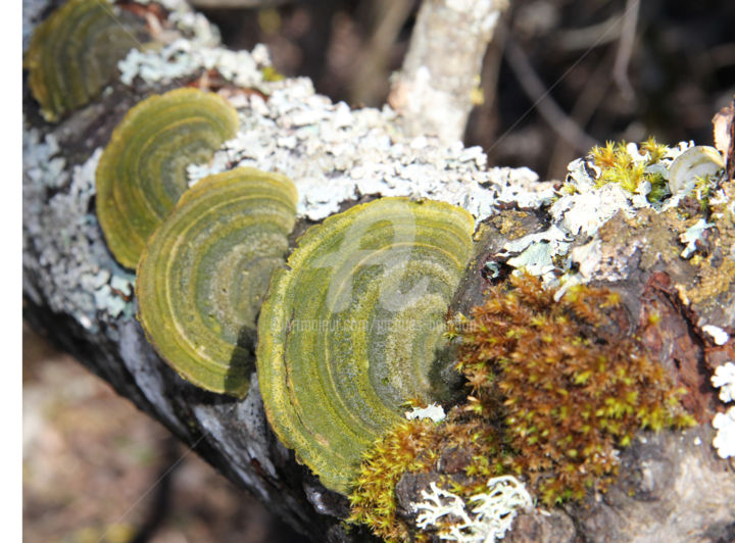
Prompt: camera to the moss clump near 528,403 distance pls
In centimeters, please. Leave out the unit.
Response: 13.5

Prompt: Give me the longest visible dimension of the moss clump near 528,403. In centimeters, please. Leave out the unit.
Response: 5.7

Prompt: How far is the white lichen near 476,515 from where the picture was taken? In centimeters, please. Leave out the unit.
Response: 14.1

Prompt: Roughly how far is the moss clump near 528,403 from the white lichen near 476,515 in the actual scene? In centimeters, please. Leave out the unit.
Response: 2.2

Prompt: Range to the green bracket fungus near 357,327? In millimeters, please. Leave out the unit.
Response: 153

